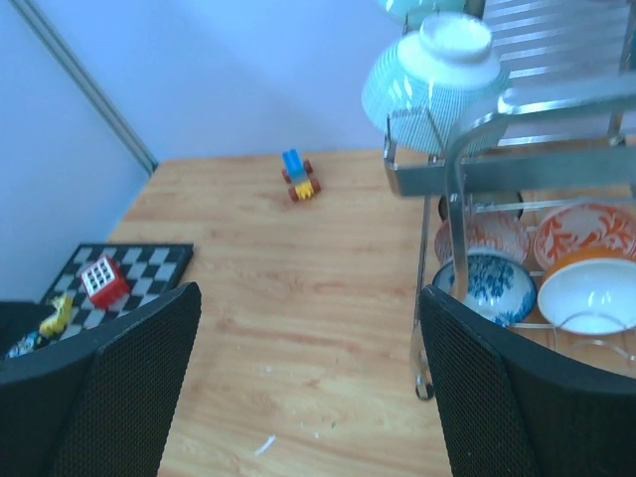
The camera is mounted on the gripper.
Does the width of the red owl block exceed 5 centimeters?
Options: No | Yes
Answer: Yes
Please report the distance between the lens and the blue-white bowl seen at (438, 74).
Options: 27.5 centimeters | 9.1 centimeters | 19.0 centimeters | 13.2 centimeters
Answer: 27.5 centimeters
